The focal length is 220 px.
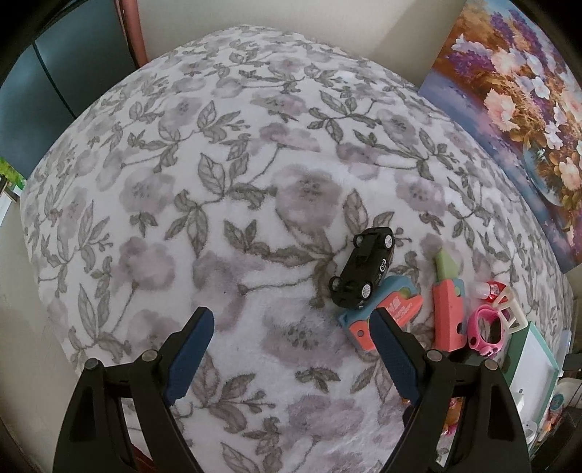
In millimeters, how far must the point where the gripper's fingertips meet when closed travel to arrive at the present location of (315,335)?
56

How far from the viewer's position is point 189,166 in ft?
0.67

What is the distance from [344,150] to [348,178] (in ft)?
0.13

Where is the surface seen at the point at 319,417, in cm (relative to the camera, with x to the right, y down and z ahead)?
(2.5, 14.1, 14.8)

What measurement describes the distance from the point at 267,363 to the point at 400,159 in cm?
26.0

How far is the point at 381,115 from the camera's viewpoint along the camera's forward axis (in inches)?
10.10

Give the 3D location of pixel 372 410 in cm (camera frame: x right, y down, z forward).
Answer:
(7.4, 14.4, 15.1)

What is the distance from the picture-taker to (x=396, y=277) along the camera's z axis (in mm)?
172

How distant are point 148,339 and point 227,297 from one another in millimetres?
84

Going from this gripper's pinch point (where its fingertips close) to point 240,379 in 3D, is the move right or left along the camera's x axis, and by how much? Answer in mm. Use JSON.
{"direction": "left", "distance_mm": 40}

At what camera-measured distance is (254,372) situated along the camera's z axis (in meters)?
0.16

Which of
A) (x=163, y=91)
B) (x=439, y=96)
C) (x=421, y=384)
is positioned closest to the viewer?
(x=421, y=384)

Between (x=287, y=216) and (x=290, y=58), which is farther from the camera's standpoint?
(x=290, y=58)

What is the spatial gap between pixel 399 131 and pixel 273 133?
0.17 meters

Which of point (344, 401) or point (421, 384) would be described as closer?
point (421, 384)

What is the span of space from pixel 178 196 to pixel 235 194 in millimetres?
58

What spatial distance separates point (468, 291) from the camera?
191mm

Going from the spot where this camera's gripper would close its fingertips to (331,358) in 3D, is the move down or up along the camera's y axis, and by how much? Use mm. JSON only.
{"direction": "down", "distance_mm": 53}

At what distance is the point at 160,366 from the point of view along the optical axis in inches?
2.52

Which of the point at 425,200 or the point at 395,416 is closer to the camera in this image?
the point at 395,416

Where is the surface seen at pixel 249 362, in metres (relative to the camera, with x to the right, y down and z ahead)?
(-0.032, 0.089, 0.159)

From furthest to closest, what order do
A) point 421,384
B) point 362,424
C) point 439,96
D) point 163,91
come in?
point 439,96 > point 163,91 > point 362,424 > point 421,384

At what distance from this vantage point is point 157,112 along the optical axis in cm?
23.0

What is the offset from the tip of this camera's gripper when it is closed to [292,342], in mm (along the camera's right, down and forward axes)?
(2, 38, 36)

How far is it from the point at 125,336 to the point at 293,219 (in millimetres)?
191

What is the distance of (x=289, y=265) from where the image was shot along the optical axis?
7.24 inches

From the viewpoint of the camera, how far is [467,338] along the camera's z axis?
15.8cm
